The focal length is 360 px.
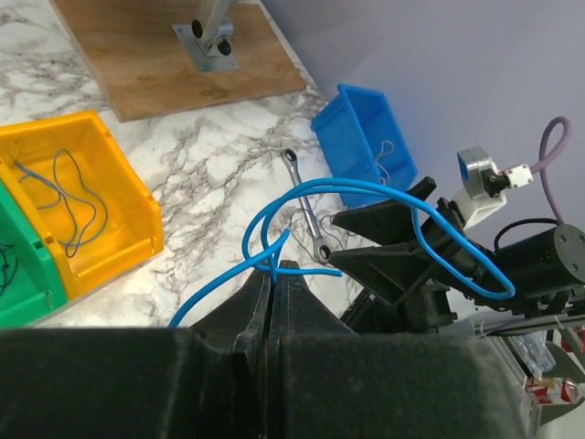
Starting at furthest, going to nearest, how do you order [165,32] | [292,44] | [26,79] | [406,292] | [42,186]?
[292,44] → [165,32] → [26,79] → [42,186] → [406,292]

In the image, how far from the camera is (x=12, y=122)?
42.9cm

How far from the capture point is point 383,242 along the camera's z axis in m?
0.441

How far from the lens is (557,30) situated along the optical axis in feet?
1.952

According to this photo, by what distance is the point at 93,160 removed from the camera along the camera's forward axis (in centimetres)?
44.6

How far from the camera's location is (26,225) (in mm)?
333

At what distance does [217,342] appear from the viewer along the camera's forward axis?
6.9 centimetres

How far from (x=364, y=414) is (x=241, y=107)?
69.7 centimetres

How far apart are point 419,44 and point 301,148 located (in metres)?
0.319

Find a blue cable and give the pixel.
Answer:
[384, 192]

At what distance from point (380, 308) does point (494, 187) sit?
398 mm

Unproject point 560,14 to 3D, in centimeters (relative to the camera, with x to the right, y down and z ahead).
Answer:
(43.7, -34.5, 58.5)

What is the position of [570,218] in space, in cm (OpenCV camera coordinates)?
(54.2, -1.1, 69.6)

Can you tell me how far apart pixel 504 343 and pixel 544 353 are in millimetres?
144

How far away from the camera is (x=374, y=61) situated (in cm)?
78.6

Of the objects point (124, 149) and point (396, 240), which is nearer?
point (396, 240)

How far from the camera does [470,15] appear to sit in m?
0.653

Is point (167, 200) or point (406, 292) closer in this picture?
point (406, 292)
